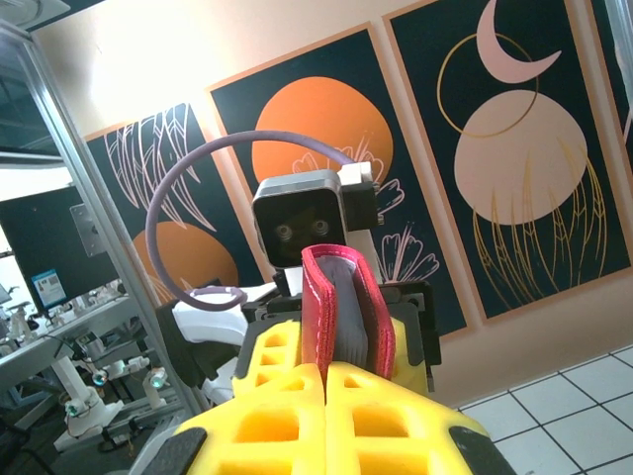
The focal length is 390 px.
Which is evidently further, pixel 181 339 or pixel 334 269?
pixel 181 339

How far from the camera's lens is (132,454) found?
1.186 metres

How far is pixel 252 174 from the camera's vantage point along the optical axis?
731 millimetres

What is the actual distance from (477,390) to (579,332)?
0.797 feet

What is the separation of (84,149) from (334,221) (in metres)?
0.702

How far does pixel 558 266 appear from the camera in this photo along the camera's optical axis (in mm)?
780

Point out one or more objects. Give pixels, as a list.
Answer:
- wallet [341,308]

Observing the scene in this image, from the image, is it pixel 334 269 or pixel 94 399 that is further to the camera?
pixel 94 399

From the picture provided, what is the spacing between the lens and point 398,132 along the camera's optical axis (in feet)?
2.388

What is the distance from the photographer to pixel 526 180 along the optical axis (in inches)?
29.62

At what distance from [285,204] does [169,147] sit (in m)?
0.610

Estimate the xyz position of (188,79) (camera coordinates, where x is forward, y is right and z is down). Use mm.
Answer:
(701, -231, -292)

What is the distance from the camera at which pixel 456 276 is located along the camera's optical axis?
78.0 cm

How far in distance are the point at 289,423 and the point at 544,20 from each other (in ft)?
2.872

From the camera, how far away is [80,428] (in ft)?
3.889

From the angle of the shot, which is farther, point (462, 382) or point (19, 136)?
point (19, 136)

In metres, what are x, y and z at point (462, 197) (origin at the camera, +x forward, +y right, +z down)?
(0.755, 0.283, -0.086)

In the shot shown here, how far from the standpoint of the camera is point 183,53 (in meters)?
0.693
